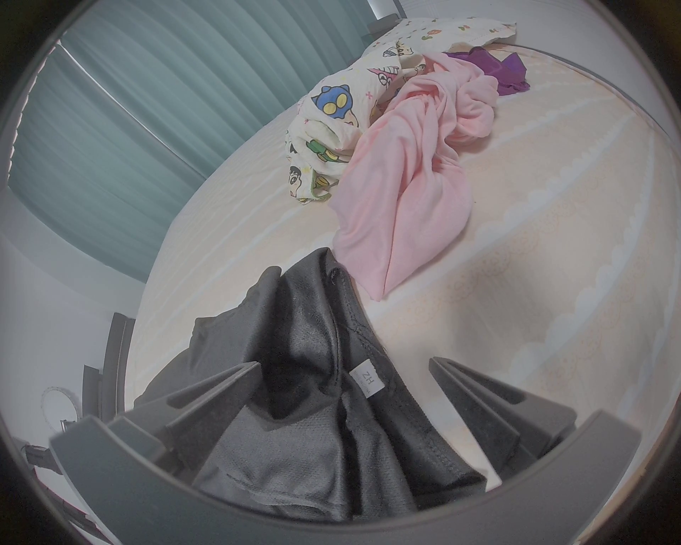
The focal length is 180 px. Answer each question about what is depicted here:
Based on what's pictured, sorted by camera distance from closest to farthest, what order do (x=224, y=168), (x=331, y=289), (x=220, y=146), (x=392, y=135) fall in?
(x=392, y=135) → (x=331, y=289) → (x=224, y=168) → (x=220, y=146)

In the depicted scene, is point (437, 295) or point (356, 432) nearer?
point (356, 432)

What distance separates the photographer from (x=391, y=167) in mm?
94

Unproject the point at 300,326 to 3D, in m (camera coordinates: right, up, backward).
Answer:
(-0.029, -0.039, -0.129)

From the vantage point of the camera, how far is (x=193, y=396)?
0.05 metres

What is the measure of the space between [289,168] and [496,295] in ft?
1.10

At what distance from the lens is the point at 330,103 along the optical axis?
0.14 meters

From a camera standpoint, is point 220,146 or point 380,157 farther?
point 220,146

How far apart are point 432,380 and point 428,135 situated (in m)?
0.15

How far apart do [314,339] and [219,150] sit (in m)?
1.59

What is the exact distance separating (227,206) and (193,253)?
5.46 inches

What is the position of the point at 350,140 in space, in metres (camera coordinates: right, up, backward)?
(0.009, 0.120, -0.145)

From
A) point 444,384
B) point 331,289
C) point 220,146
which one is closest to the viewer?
point 444,384

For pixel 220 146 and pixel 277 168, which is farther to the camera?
pixel 220 146

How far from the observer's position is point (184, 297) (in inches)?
11.49

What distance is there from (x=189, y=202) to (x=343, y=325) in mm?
1295

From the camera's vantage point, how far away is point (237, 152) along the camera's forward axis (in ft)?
2.64

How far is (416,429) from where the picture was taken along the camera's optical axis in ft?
0.26

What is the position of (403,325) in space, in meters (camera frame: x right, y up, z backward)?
(0.039, -0.033, -0.108)

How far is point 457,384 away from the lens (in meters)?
0.06

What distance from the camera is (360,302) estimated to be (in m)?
0.13

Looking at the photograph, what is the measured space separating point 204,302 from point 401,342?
0.28 m

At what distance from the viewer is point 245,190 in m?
0.35
